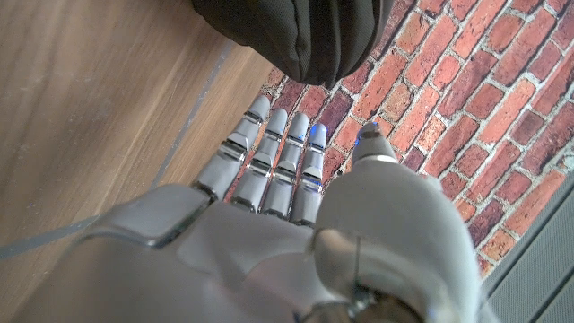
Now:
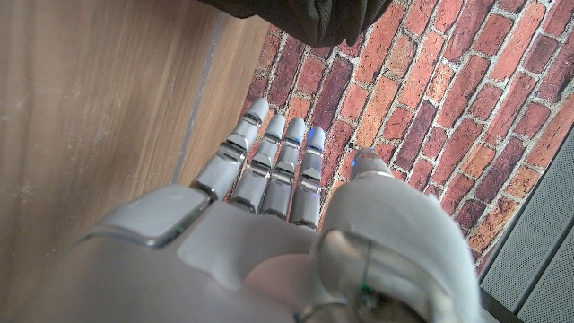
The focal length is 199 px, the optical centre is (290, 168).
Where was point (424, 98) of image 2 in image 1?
[414, 144]
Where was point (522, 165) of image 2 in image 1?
[500, 228]
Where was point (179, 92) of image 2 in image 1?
[181, 93]
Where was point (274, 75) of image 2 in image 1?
[279, 94]
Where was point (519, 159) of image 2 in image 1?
[498, 221]
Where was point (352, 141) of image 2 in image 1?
[341, 169]
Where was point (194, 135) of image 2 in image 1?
[189, 132]
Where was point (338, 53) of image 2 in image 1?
[341, 87]
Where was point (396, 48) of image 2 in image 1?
[395, 93]
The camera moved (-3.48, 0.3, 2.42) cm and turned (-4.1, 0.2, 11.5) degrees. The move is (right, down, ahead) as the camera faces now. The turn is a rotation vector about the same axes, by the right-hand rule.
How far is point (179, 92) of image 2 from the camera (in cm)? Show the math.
Match in image 1: (181, 93)
Lens distortion: small, but non-square pixels can throw off triangulation
Depth ≈ 25.7 cm
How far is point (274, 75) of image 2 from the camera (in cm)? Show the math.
Match in image 1: (279, 94)
Lens distortion: small, but non-square pixels can throw off triangulation
Depth ≈ 55.0 cm
